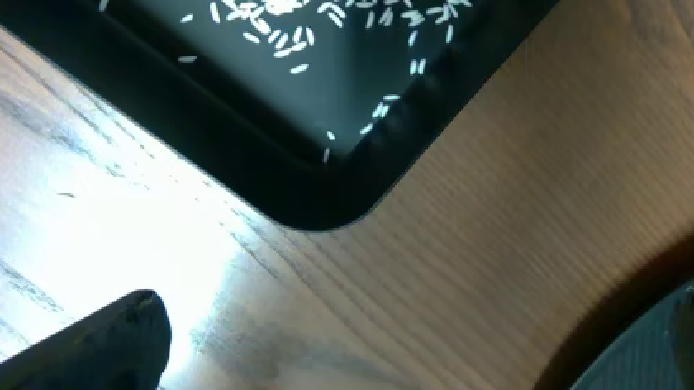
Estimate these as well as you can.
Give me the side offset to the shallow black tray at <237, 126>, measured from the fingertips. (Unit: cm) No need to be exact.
My estimate is 7 centimeters to the left.

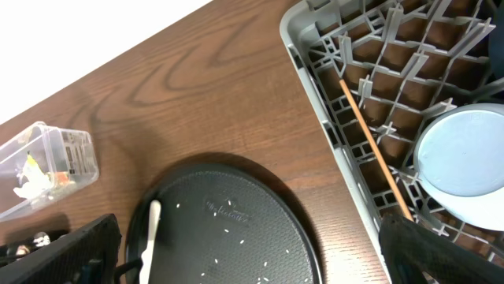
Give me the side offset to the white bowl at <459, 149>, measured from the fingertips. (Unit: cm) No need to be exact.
My estimate is 19 centimeters to the right.

